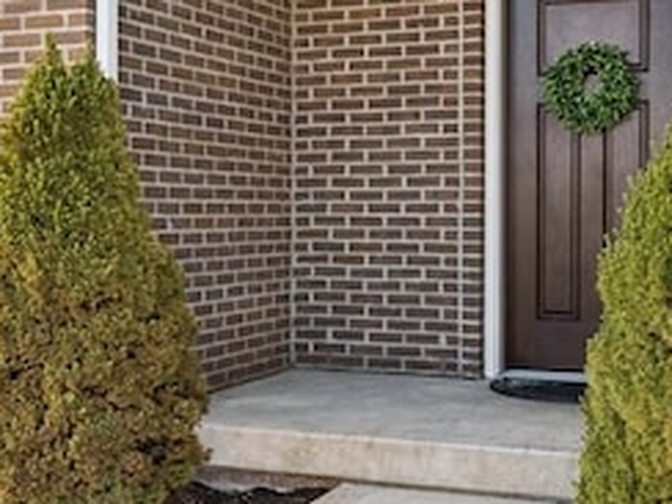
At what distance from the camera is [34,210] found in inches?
165

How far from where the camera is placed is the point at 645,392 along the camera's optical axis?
3071 mm

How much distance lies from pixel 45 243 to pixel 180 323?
0.58 metres

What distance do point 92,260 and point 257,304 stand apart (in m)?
2.12

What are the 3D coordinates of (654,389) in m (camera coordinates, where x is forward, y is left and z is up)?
(3.05, -0.80, -0.34)

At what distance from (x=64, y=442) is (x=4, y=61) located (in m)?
1.86

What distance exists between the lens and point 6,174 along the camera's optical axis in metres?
4.23

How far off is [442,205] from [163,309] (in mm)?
2212

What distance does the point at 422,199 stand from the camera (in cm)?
628

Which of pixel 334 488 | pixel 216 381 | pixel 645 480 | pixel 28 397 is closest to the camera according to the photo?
pixel 645 480

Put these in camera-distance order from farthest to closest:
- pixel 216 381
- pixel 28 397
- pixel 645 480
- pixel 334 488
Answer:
pixel 216 381 → pixel 334 488 → pixel 28 397 → pixel 645 480

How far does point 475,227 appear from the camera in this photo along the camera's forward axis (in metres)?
6.18

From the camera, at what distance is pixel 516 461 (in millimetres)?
4643

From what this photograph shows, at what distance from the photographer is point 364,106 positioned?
20.9 ft

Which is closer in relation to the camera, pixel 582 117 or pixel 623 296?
pixel 623 296

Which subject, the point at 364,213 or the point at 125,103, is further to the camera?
the point at 364,213

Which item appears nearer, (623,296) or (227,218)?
(623,296)

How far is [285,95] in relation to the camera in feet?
21.3

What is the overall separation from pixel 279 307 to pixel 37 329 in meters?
2.39

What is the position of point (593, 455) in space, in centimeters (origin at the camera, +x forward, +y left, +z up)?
(328, -69, -55)

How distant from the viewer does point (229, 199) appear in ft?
19.7

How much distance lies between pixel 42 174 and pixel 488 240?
267cm

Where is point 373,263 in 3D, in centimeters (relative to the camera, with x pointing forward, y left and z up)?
(638, -20, -6)
